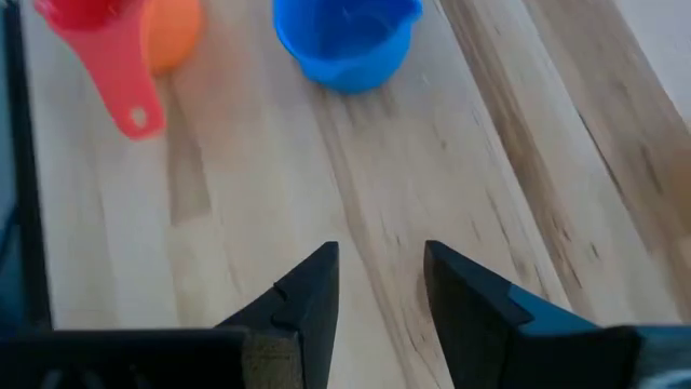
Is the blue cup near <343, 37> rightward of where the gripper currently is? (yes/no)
No.
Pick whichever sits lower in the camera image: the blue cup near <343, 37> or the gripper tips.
The gripper tips are lower in the camera image.
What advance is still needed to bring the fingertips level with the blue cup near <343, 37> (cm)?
Around 15.4 centimetres forward.
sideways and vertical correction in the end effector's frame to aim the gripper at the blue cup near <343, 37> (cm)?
It's 1.6 centimetres left and 7.2 centimetres up in the gripper's frame.
